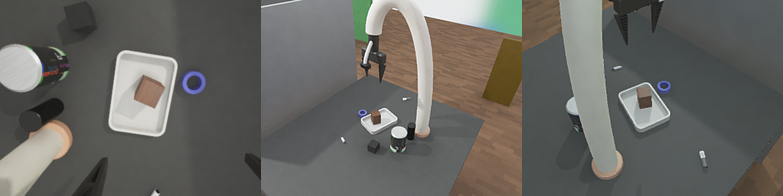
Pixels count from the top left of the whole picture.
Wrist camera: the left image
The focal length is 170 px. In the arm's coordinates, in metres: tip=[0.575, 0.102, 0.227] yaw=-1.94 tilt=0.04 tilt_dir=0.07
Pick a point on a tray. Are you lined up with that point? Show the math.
Tray: at (126, 89)
Spot straight below the gripper: (152, 89)
Offset right in the image ≈ -0.055 m
Offset up in the image ≈ -0.011 m
Image right, in the arm's axes = (cos(yaw), sin(yaw)) = (cos(-1.94), sin(-1.94)) = (-0.361, -0.933)
Image up, in the arm's axes = (-sin(yaw), cos(yaw)) = (0.933, -0.361)
Move = offset right × image right + offset up × image up = -0.055 × (-0.361, -0.933) + (-0.011) × (0.933, -0.361) = (0.010, 0.055) m
Goal = tip + move = (0.575, 0.102) + (0.010, 0.055) = (0.585, 0.157) m
Distance to move = √(0.010² + 0.055²) = 0.056 m
Lined up (within 0.02 m)? 0.056 ≥ 0.02, so no
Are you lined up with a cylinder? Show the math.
Cylinder: at (41, 115)
Spot straight below the gripper: (152, 89)
Offset right in the image ≈ -0.197 m
Offset up in the image ≈ -0.040 m
Image right, in the arm's axes = (cos(yaw), sin(yaw)) = (cos(-1.94), sin(-1.94)) = (-0.361, -0.933)
Image up, in the arm's axes = (-sin(yaw), cos(yaw)) = (0.933, -0.361)
Move = offset right × image right + offset up × image up = -0.197 × (-0.361, -0.933) + (-0.040) × (0.933, -0.361) = (0.034, 0.198) m
Goal = tip + move = (0.575, 0.102) + (0.034, 0.198) = (0.609, 0.300) m
Distance to move = √(0.034² + 0.198²) = 0.201 m
Lined up (within 0.02 m)? 0.201 ≥ 0.02, so no
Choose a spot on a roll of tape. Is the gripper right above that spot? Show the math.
Roll of tape: at (199, 85)
Spot straight below the gripper: (152, 89)
Offset right in the image ≈ 0.106 m
Offset up in the image ≈ -0.004 m
Image right, in the arm's axes = (cos(yaw), sin(yaw)) = (cos(-1.94), sin(-1.94)) = (-0.361, -0.933)
Image up, in the arm's axes = (-sin(yaw), cos(yaw)) = (0.933, -0.361)
Move = offset right × image right + offset up × image up = 0.106 × (-0.361, -0.933) + (-0.004) × (0.933, -0.361) = (-0.042, -0.097) m
Goal = tip + move = (0.575, 0.102) + (-0.042, -0.097) = (0.533, 0.005) m
Distance to move = √((-0.042)² + (-0.097)²) = 0.106 m
Lined up (within 0.02 m)? 0.106 ≥ 0.02, so no
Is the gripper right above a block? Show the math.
Block: at (148, 91)
Spot straight below the gripper: (152, 89)
Offset right in the image ≈ -0.007 m
Offset up in the image ≈ -0.005 m
Image right, in the arm's axes = (cos(yaw), sin(yaw)) = (cos(-1.94), sin(-1.94)) = (-0.361, -0.933)
Image up, in the arm's axes = (-sin(yaw), cos(yaw)) = (0.933, -0.361)
Move = offset right × image right + offset up × image up = -0.007 × (-0.361, -0.933) + (-0.005) × (0.933, -0.361) = (-0.002, 0.008) m
Goal = tip + move = (0.575, 0.102) + (-0.002, 0.008) = (0.573, 0.110) m
Distance to move = √((-0.002)² + 0.008²) = 0.008 m
Lined up (within 0.02 m)? 0.008 < 0.02, so yes
